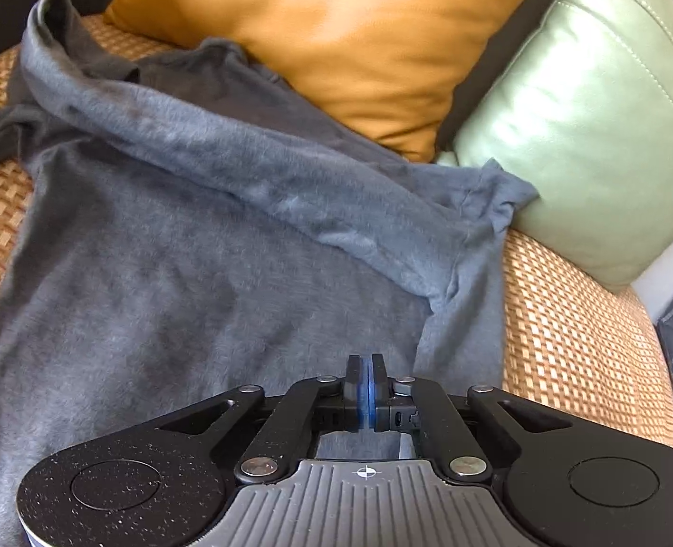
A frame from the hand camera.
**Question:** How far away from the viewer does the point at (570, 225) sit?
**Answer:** 0.350 meters

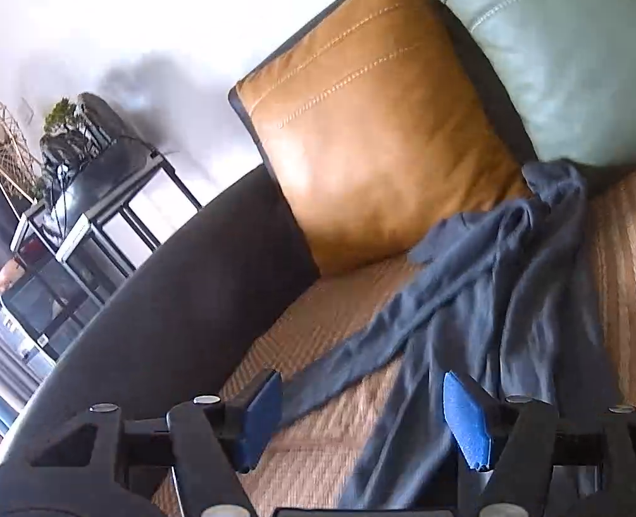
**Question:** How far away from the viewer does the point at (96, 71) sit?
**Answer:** 1.191 meters

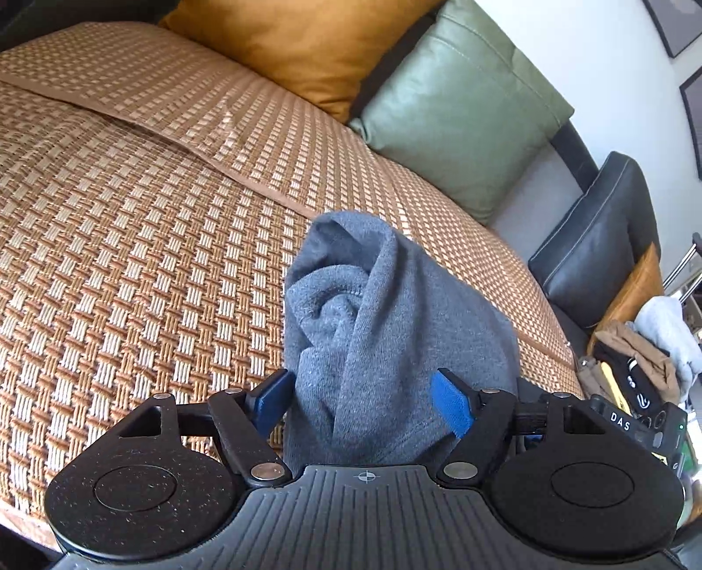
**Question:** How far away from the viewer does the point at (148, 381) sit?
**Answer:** 0.116 meters

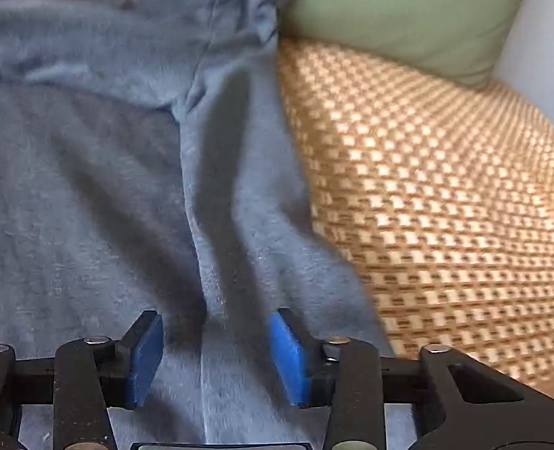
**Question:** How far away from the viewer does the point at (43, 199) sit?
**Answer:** 0.191 meters

